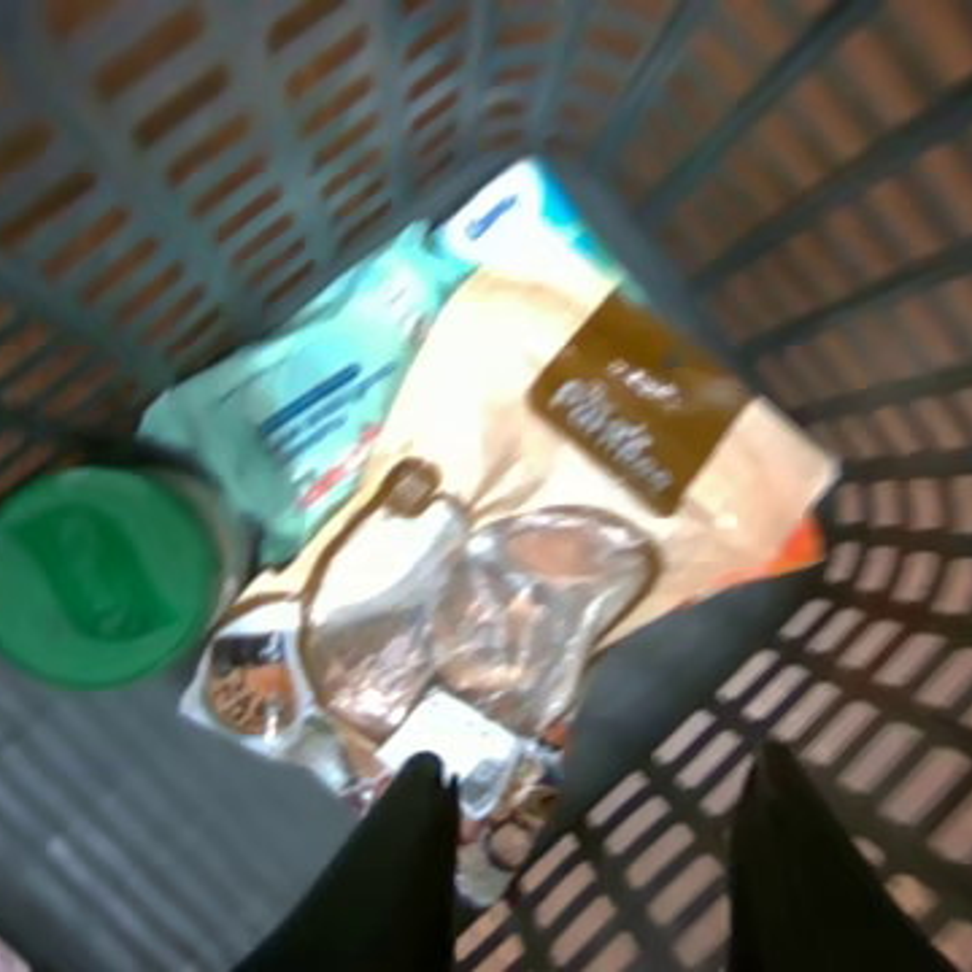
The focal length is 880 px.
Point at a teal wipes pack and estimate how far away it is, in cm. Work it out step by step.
Position in the image: (274, 417)
Edges: (219, 482), (446, 255)
Span in the image = sqrt((446 - 219)^2 + (482 - 255)^2) = 321 px
Real span ≈ 12.1 cm
Depth = focal length * real span / span in the image = 880 * 12.1 / 321 = 33.2 cm
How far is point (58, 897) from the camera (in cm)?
32.7
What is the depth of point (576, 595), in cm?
33.4
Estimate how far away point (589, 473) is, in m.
0.336
